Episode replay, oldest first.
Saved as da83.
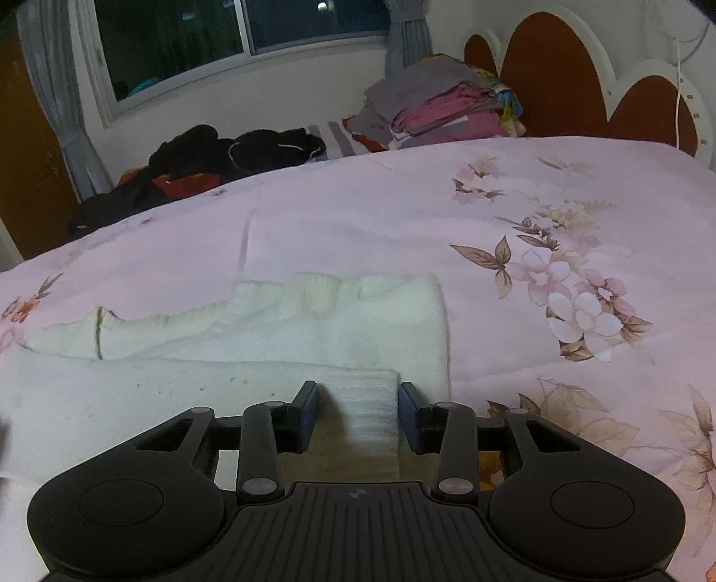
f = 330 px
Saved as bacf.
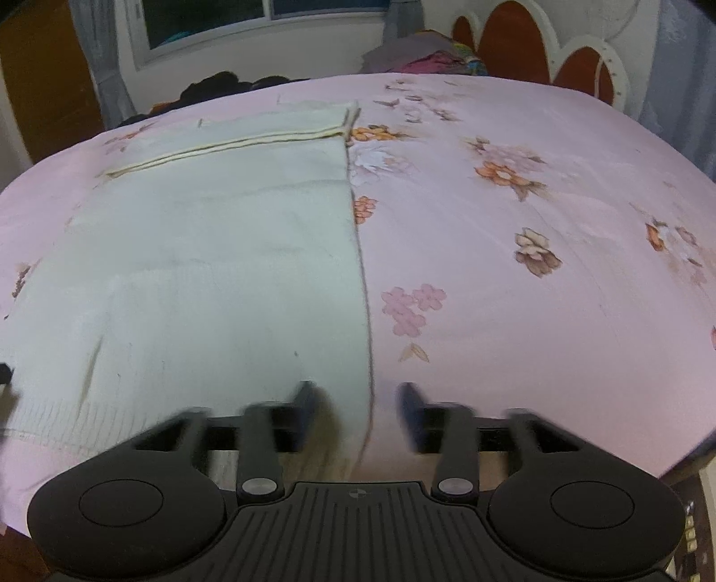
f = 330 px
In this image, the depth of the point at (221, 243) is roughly 250 millimeters.
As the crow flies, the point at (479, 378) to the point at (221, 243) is 213 millimeters.
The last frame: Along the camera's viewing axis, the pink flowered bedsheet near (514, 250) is 239 millimeters out.
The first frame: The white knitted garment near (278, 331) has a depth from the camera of 200 millimeters.
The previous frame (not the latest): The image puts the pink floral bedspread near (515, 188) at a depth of 309 millimeters.
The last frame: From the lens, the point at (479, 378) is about 173 millimeters away.
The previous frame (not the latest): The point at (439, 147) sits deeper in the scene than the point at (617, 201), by 102 millimeters.
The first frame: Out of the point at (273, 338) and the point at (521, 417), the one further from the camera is the point at (273, 338).
